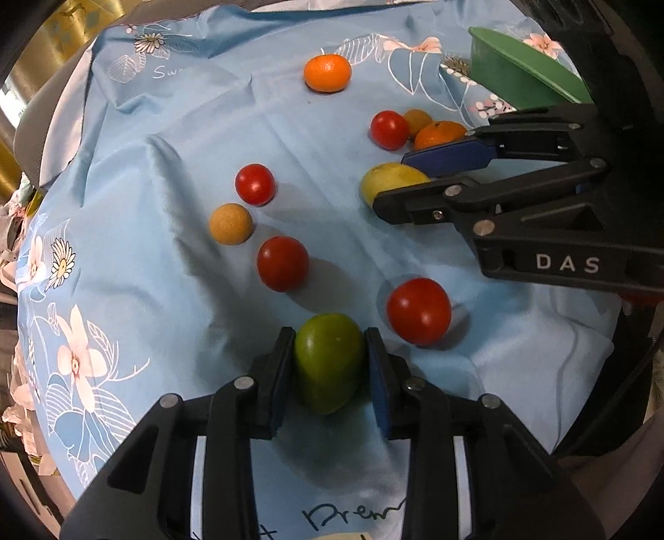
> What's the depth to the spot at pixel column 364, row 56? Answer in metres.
0.212 m
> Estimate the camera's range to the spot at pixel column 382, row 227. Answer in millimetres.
149 mm
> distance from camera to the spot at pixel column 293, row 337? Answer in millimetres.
107 mm
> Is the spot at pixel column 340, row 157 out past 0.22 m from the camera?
No
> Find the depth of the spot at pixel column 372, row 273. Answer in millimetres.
139 mm
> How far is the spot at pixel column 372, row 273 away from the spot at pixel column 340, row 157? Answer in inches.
3.6 in
